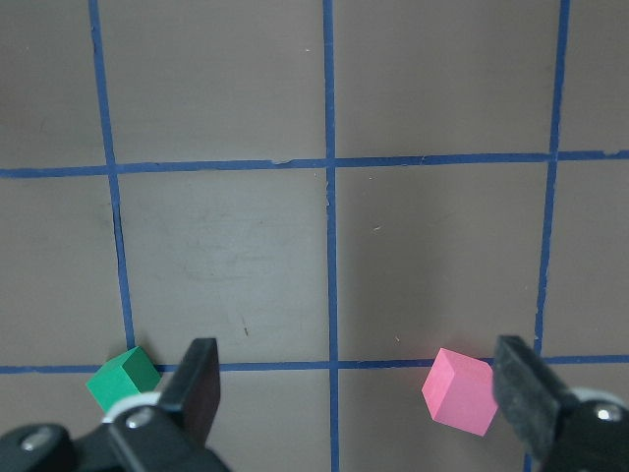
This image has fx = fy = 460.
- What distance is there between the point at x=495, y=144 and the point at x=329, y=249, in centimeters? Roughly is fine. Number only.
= 21
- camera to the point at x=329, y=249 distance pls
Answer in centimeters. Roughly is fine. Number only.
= 51
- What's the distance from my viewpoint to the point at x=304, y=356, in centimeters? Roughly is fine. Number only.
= 54
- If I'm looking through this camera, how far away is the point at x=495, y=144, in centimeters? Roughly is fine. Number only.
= 49
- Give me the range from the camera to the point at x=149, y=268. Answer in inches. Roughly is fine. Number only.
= 20
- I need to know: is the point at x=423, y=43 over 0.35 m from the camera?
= Yes.
